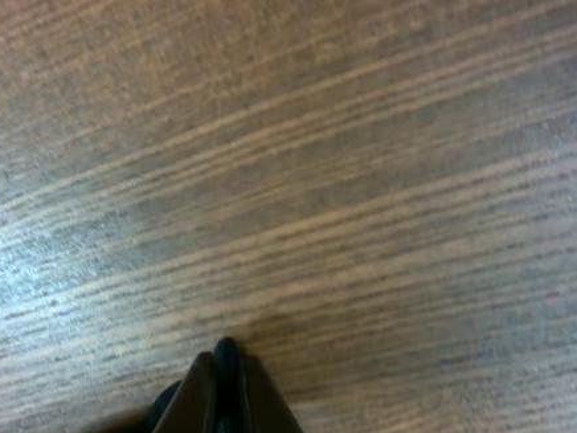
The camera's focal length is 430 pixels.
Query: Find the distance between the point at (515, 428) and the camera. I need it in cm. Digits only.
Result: 10.0
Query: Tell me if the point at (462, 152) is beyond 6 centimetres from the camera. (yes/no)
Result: Yes
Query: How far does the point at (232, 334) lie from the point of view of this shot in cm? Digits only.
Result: 10.0
